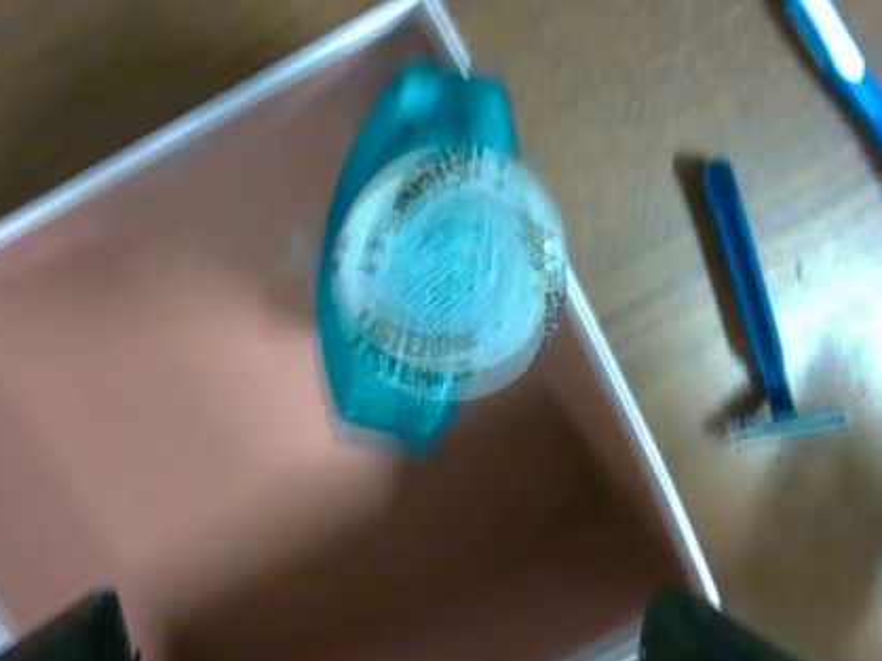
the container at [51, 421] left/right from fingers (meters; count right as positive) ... -0.136
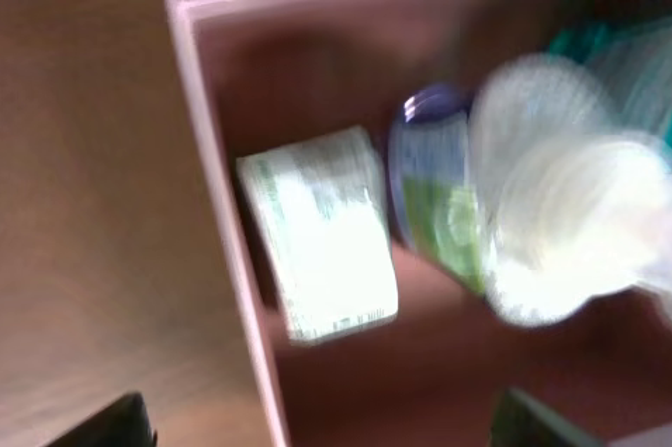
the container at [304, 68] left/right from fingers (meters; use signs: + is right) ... -0.010
